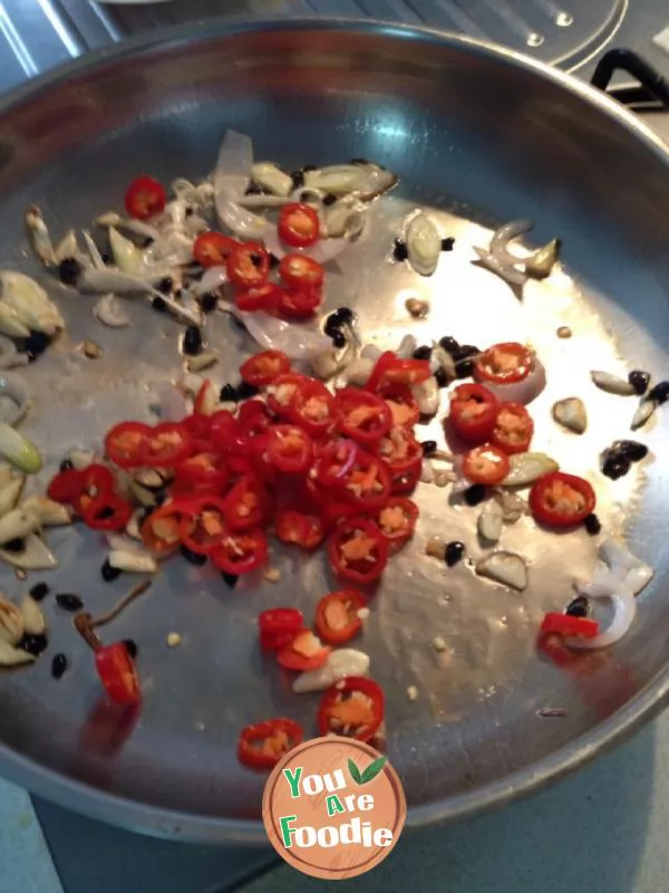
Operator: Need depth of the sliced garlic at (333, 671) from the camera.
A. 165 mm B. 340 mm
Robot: B
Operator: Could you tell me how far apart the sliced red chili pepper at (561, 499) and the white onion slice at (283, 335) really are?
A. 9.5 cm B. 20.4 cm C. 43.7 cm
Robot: A
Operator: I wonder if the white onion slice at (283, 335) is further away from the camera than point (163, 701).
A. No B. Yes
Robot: B
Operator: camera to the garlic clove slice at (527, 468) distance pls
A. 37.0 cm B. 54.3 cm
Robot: A
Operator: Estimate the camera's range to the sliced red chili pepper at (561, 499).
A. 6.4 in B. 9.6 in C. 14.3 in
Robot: C
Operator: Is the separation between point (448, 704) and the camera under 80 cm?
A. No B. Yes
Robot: B
